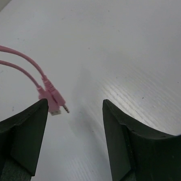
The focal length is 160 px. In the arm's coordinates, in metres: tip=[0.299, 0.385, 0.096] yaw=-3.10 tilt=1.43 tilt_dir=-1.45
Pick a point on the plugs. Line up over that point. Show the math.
Plugs: pixel (52, 102)
Where the gripper would land: (103, 123)
Error right in the picture ~ -0.039 m
Error up in the picture ~ 0.016 m
Picture right, in the arm's axes = (cos(yaw), sin(yaw)) = (cos(-3.10), sin(-3.10)) = (-0.999, -0.042)
Picture up, in the arm's axes = (-sin(yaw), cos(yaw)) = (0.042, -0.999)
Move = error right * picture right + error up * picture up = -0.039 * (-0.999, -0.042) + 0.016 * (0.042, -0.999) = (0.040, -0.014) m
Target = tip + move = (0.299, 0.385) + (0.040, -0.014) = (0.339, 0.371) m
Distance to move = sqrt(0.040**2 + (-0.014)**2) = 0.042 m
Already lined up (within 0.02 m)? 0.042 >= 0.02, so no
